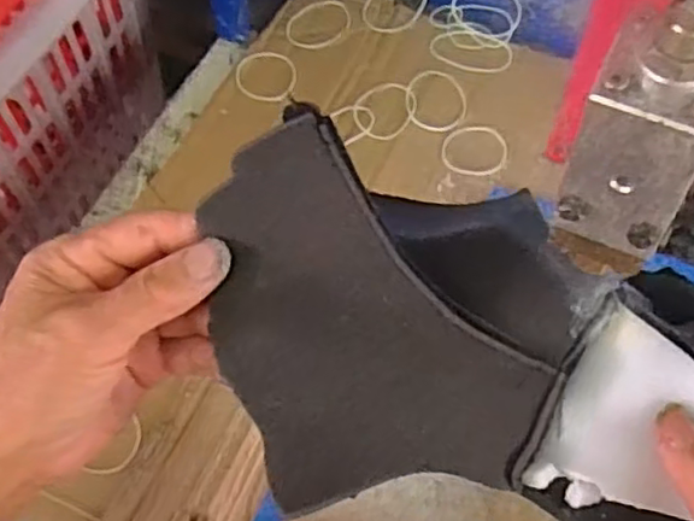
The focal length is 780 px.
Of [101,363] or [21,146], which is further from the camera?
[21,146]

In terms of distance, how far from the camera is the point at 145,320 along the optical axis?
0.311 meters

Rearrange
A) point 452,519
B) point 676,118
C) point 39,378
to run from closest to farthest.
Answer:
point 676,118 < point 39,378 < point 452,519

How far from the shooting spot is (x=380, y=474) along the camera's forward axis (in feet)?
0.975

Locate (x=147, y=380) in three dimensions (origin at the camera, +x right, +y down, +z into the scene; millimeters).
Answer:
(-87, 53, 347)

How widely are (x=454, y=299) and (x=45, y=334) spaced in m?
0.156

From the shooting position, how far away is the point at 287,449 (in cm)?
29.8

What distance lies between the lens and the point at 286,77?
629 millimetres

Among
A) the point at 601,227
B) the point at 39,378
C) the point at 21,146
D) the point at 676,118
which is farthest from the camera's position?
the point at 21,146

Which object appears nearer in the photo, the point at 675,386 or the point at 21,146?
the point at 675,386

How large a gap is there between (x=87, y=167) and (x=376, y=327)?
0.508 meters

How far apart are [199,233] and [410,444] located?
0.395 feet

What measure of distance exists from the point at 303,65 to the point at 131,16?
6.72 inches

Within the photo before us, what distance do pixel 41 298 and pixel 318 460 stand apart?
12.4cm

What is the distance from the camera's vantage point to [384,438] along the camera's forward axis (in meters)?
0.299

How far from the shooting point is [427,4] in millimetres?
648

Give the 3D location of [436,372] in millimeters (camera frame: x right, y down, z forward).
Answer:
(35, 44, 302)

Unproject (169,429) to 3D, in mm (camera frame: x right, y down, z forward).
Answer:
(-111, 106, 494)

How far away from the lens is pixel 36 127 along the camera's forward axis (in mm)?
644

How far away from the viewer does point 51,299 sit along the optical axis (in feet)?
1.011

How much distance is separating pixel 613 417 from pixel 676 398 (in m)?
0.026

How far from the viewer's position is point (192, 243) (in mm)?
327

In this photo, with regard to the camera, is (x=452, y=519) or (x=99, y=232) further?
(x=452, y=519)
